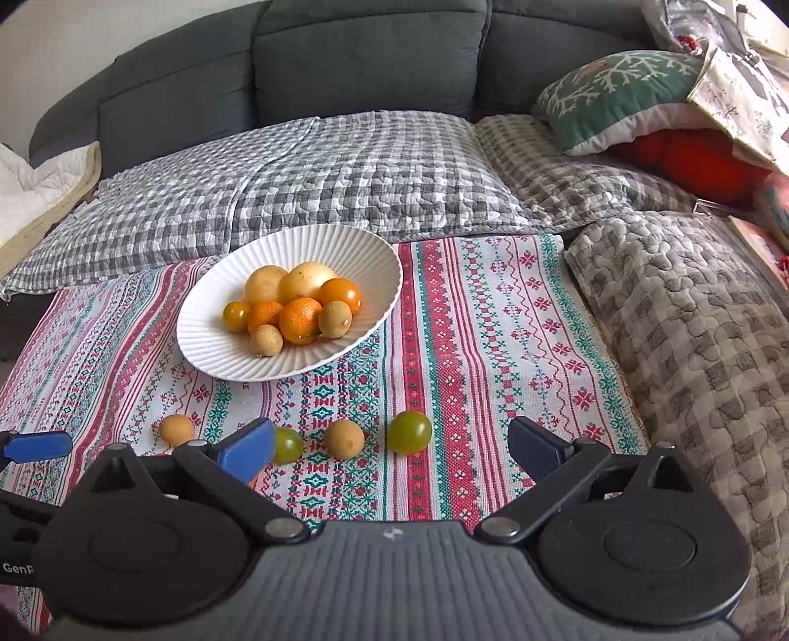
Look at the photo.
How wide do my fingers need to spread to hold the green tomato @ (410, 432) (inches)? I'd estimate 1.2 in.
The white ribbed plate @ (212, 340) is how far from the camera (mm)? The camera is 298 mm from the white ribbed plate @ (212, 340).
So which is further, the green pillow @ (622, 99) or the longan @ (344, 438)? That's the green pillow.
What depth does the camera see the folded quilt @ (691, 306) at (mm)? It's roughly 222 mm from the lens.
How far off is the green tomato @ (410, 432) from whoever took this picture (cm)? I'd say 22.7 cm.
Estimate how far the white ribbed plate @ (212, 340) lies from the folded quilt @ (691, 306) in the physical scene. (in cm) They're about 40.8 cm apart.
